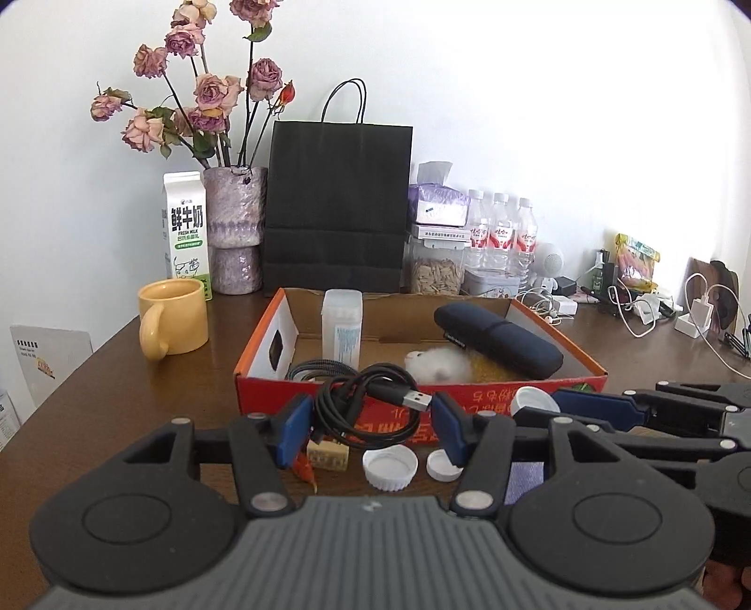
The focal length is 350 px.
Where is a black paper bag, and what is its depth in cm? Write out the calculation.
Location: (337, 179)
Endpoints: (266, 205), (406, 213)
Span in pixels = √((406 - 266)² + (213 - 205)²) = 140 px
Actual span ≈ 25.2 cm
Distance from the camera = focal length · actual span / span in pixels = 350 · 25.2 / 140 = 63.0 cm
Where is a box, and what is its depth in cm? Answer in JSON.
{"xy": [183, 212], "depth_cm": 51.8}
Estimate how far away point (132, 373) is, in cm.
34.6
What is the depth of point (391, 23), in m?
0.567
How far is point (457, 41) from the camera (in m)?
0.591
